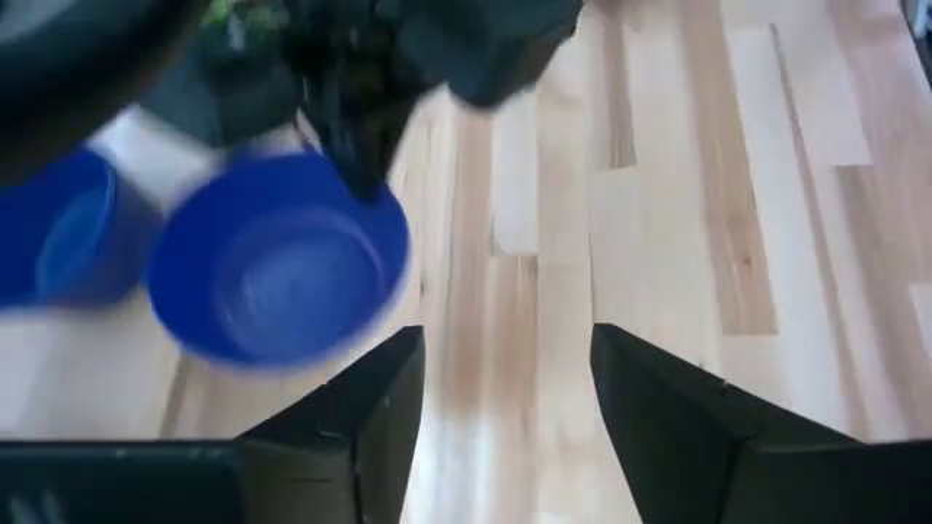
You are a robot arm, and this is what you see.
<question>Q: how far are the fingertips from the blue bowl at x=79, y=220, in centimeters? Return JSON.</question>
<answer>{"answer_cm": 36.4}</answer>
